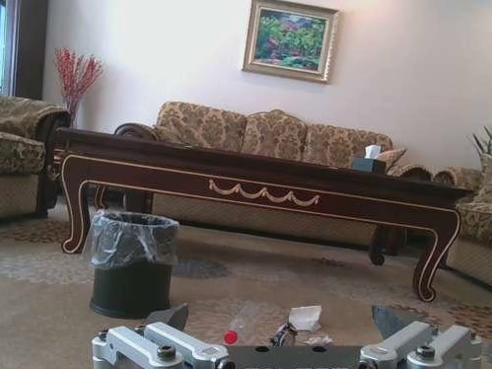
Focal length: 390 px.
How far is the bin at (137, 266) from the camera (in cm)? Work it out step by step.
True size ~ 21.3 cm
Endpoints: (92, 262), (171, 269)
Size in pixels = sqrt((171 - 92)**2 + (269 - 262)**2) = 79 px
Depth = focal length * true size / size in pixels = 390 * 21.3 / 79 = 105.2 cm
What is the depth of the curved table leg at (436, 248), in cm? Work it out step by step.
True size ~ 38.7 cm
Endpoints: (420, 297), (450, 211)
Size in pixels = sqrt((450 - 420)**2 + (297 - 211)**2) = 91 px
Depth = focal length * true size / size in pixels = 390 * 38.7 / 91 = 165.9 cm
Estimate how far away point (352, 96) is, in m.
3.57
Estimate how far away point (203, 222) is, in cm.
277.3
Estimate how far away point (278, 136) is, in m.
3.30
